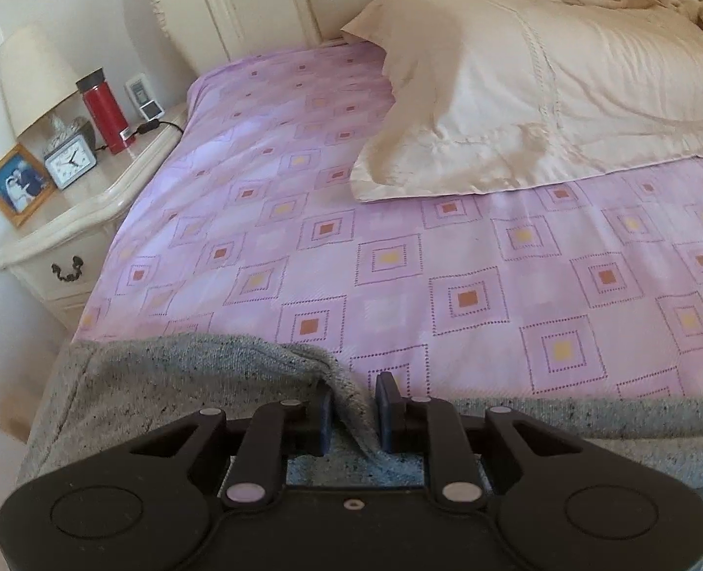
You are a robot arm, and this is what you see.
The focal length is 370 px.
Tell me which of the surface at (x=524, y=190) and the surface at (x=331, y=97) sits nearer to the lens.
Looks like the surface at (x=524, y=190).

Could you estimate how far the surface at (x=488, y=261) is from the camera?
About 192 millimetres.

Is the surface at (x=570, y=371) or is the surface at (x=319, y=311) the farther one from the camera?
That would be the surface at (x=319, y=311).

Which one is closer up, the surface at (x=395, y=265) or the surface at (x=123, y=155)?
The surface at (x=395, y=265) is nearer.

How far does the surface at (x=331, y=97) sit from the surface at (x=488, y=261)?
About 348 millimetres.

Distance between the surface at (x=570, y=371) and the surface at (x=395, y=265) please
Around 110 millimetres, point to point.

